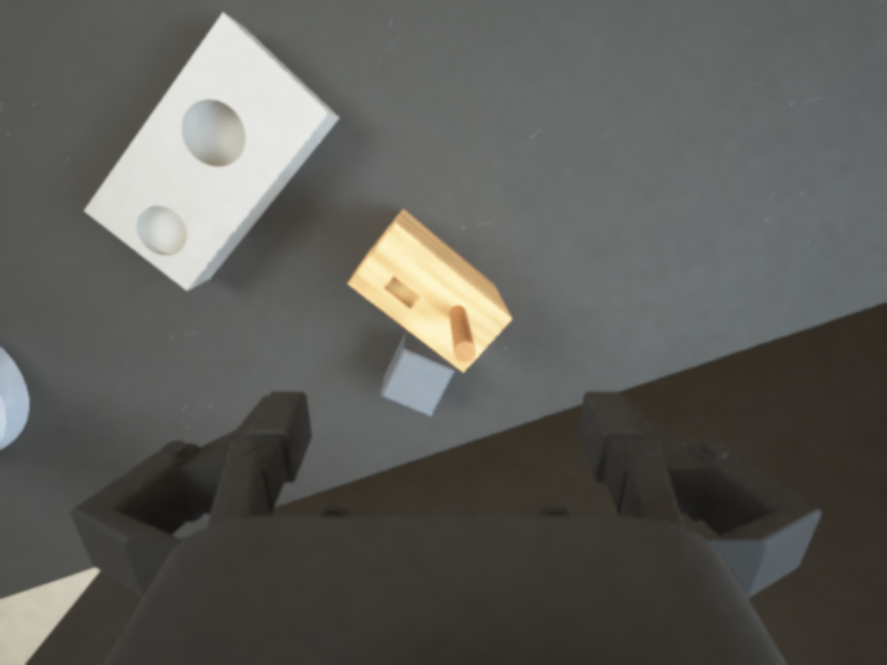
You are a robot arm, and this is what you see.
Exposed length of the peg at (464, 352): 0.046 metres
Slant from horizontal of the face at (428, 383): 0°
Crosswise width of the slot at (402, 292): 0.007 metres
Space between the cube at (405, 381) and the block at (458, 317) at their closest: 0.014 metres
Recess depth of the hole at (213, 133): 0.015 metres
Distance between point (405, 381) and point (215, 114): 0.158 metres
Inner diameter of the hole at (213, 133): 0.028 metres
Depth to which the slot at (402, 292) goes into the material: 0.007 metres
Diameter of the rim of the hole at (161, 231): 0.023 metres
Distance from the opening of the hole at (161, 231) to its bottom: 0.006 metres
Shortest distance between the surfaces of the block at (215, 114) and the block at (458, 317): 0.052 metres
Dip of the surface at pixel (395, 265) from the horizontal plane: 0°
